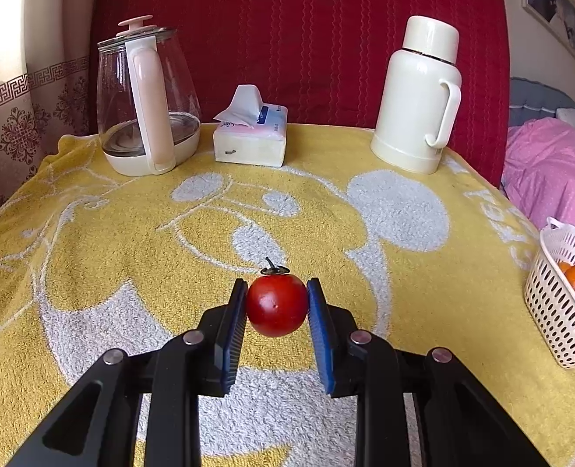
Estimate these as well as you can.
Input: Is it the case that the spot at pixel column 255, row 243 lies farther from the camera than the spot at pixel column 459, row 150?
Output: no
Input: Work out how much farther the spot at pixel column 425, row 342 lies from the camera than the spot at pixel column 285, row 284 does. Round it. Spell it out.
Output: six centimetres
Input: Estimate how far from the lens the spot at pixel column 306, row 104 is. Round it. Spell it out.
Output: seventy-nine centimetres
